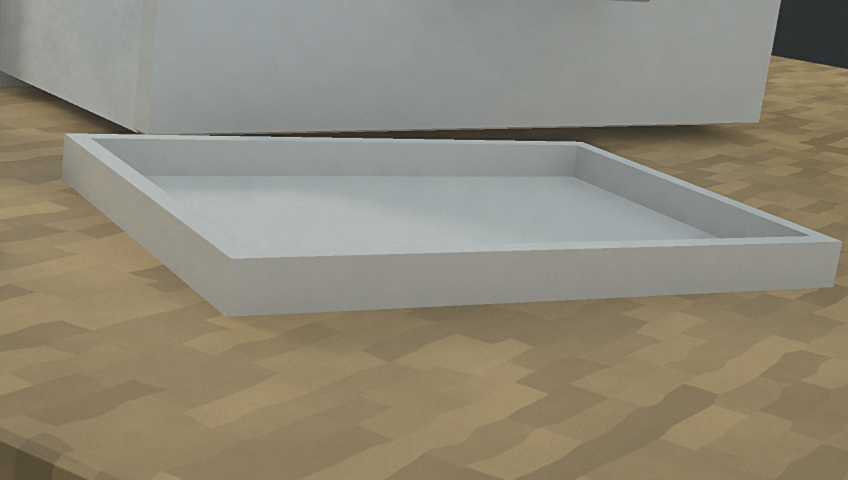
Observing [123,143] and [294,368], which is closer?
[294,368]

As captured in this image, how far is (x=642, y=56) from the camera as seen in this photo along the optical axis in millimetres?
775

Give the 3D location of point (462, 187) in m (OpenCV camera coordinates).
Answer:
(0.016, -0.022, 0.616)

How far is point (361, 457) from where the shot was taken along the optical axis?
338mm

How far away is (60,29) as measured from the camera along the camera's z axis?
66.7 cm

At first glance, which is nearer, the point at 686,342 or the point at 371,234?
the point at 686,342

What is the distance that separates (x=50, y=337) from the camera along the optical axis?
15.32 inches

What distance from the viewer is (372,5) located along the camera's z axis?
0.659 meters

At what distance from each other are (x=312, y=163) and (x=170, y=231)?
147 millimetres

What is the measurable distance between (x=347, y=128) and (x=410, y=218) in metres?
0.127

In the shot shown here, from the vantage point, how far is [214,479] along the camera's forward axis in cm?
31.6

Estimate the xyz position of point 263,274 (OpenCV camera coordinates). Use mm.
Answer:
(-46, 10, 426)

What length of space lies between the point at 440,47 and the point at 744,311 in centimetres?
24.5

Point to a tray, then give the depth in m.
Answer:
(429, 211), 0.567 m

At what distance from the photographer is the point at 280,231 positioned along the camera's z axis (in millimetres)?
511

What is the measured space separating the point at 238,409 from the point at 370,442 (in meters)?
0.034

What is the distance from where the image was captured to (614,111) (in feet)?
2.536

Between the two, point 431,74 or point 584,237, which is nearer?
point 584,237
